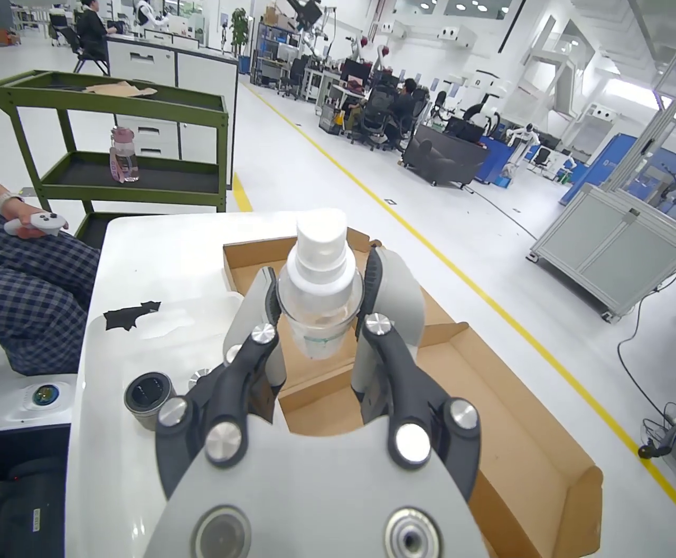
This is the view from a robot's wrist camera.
From the camera's viewpoint, the farther of the spot at <227, 391> and the spot at <232, 239> is the spot at <232, 239>.
The z-distance from the camera to the spot at <529, 103> is 3.84 m.
Behind the spot at <148, 163>, at a greater camera distance, sits the spot at <423, 263>, by 0.73 m.
The spot at <402, 181> appears at a camera distance of 3.17 m.
